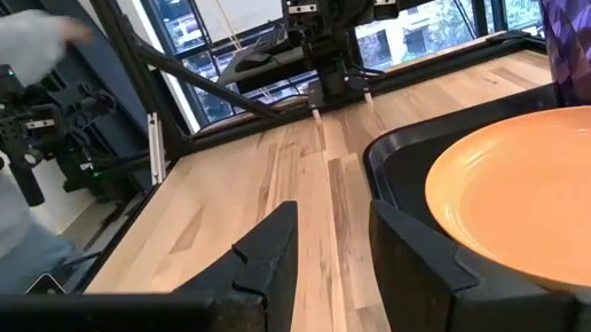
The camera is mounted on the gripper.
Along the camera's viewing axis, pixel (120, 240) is 546 mm out.
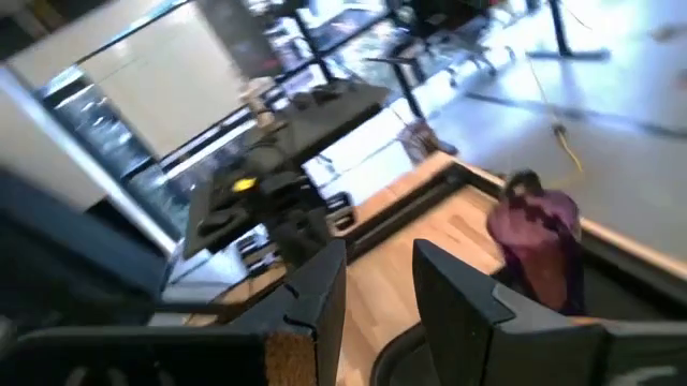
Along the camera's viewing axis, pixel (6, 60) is 2735 mm out.
